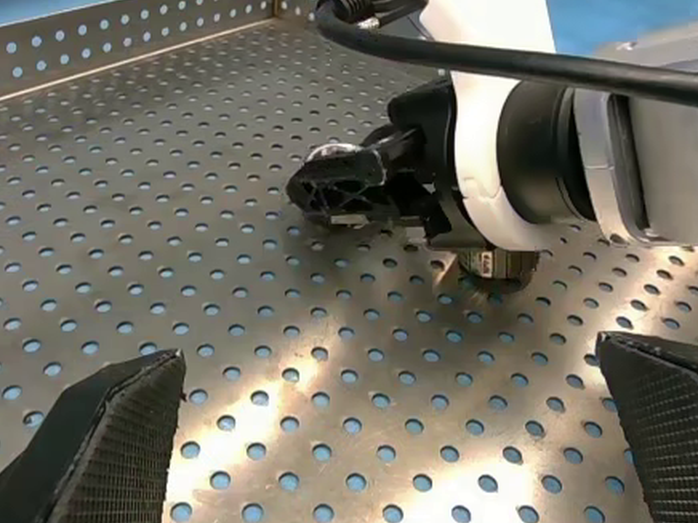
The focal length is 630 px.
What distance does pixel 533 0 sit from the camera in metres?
0.199

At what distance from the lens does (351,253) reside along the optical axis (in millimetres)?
271

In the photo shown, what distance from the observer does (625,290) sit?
0.884 ft

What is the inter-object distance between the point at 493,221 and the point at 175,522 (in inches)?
5.21

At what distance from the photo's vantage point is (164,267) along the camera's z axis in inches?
10.02

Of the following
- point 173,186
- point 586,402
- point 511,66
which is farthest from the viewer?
point 173,186

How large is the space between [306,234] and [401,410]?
0.315ft

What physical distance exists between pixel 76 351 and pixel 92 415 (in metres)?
0.160

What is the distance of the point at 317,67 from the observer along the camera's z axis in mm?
397

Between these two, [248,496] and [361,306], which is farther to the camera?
[361,306]

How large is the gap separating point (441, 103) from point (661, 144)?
0.073m

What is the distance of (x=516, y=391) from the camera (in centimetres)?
22.5

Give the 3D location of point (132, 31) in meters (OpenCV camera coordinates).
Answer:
(-0.135, -0.144, 0.387)

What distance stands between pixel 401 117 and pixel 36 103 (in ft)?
0.728

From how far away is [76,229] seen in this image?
0.871ft

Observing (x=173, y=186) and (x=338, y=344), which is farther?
(x=173, y=186)

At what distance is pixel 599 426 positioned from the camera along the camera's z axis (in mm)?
218

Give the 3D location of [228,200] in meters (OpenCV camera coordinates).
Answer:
(-0.056, -0.028, 0.289)

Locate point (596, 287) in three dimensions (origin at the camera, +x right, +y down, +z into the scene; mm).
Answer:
(105, 11, 269)

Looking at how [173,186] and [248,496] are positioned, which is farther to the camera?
[173,186]

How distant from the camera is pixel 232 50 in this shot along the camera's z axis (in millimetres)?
406

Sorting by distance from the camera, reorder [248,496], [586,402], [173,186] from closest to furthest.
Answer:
[248,496], [586,402], [173,186]
